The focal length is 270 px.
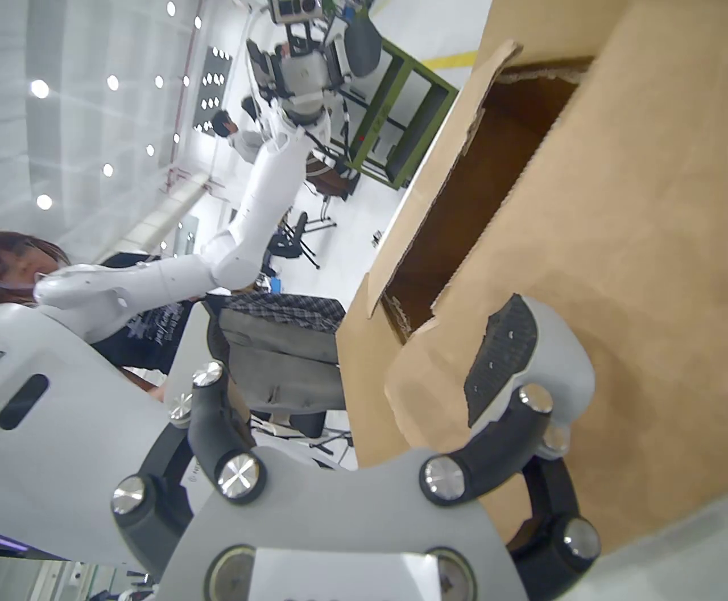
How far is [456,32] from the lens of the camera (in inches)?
68.93

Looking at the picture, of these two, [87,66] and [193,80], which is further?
[193,80]

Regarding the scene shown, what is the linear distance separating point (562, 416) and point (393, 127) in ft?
6.545

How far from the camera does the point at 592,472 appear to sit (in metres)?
0.100

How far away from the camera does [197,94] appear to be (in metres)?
4.832

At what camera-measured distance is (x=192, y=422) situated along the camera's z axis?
7.3cm

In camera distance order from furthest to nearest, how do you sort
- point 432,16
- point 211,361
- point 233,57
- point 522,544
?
1. point 233,57
2. point 432,16
3. point 211,361
4. point 522,544

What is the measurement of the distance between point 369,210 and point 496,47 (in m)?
2.219

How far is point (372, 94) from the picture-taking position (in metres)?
1.593

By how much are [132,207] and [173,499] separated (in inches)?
243.54

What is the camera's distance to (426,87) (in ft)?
5.118

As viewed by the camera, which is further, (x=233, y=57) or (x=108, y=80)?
(x=233, y=57)

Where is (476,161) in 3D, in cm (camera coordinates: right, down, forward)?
(12.9, -13.7, 27.9)

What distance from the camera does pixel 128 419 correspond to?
34.7cm

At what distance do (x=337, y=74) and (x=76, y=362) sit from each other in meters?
0.492

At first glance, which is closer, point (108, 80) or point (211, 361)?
point (211, 361)

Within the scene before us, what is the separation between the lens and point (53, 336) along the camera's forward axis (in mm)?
332

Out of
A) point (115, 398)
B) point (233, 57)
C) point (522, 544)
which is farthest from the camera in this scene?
point (233, 57)

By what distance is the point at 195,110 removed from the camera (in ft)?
16.207

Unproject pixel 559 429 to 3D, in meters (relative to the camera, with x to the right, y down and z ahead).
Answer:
(0.058, 0.038, 0.072)

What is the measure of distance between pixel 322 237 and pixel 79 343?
3133 mm

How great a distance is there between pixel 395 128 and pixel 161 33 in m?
5.170

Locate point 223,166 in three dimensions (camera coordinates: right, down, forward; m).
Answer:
(-2.607, -2.498, 5.347)
